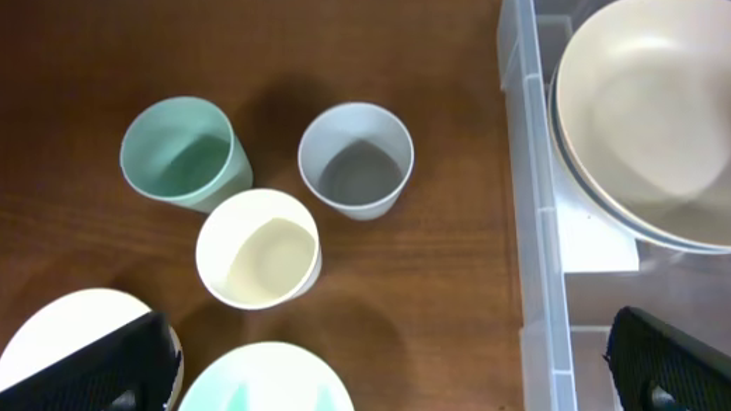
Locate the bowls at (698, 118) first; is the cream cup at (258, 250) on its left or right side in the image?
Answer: left
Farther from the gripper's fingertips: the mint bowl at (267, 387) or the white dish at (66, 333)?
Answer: the white dish
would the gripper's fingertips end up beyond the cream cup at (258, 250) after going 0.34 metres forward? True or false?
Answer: true
